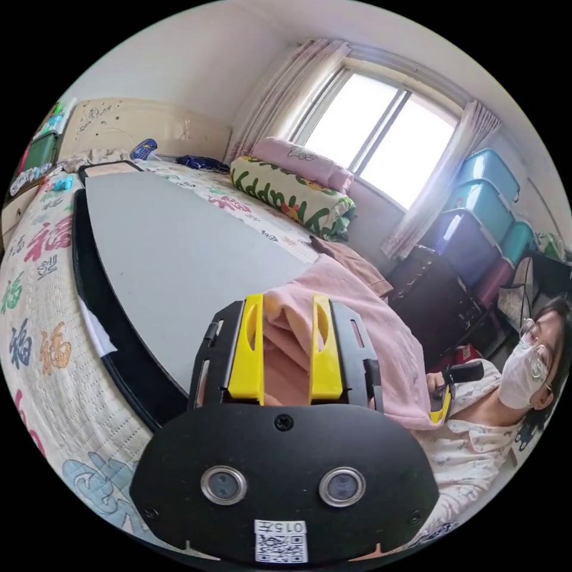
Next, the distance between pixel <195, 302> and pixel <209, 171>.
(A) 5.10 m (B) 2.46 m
B

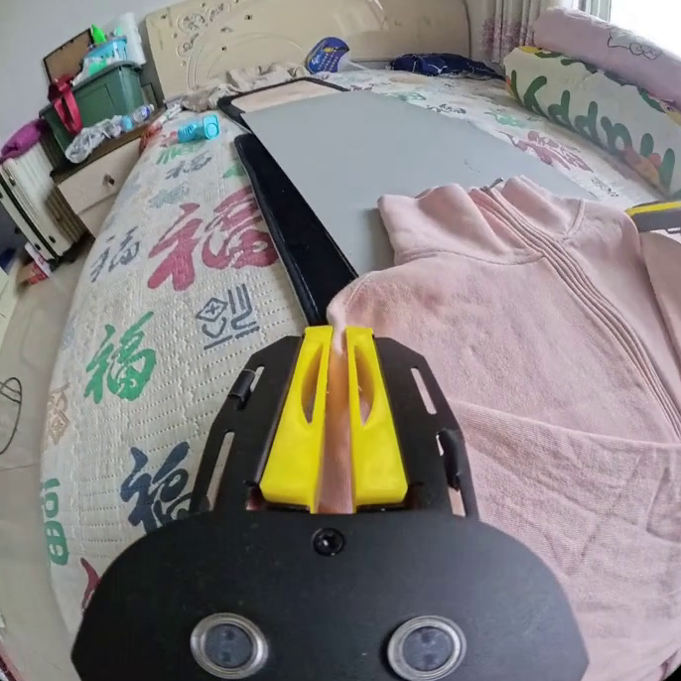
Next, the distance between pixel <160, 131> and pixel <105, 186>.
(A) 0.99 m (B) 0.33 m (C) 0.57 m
C

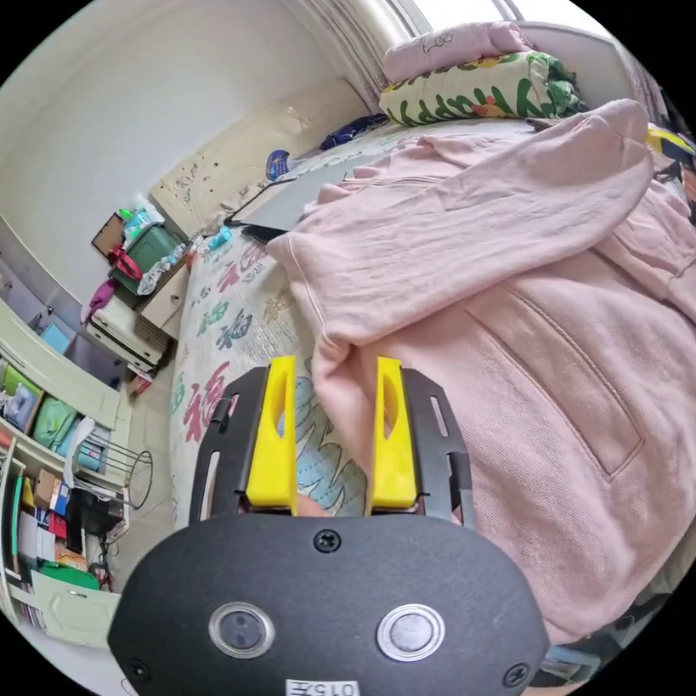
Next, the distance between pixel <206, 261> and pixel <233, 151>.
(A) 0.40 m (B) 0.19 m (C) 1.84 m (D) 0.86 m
C

